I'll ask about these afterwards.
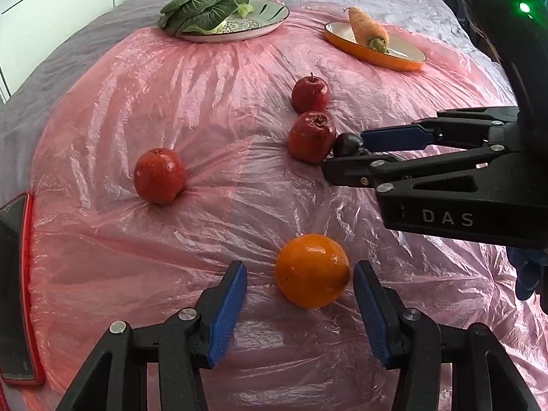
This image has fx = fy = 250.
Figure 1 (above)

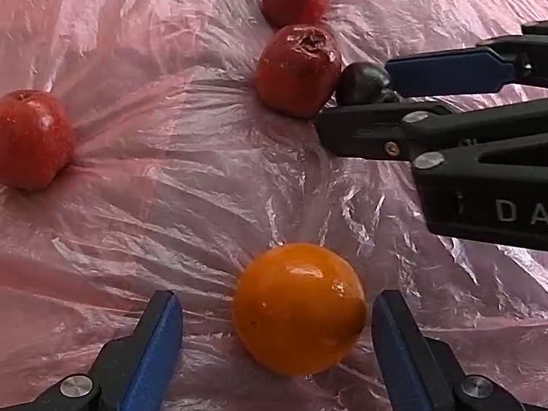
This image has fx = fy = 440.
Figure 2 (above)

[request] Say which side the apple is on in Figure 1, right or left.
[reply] Left.
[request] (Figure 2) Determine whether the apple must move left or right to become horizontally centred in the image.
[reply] Right.
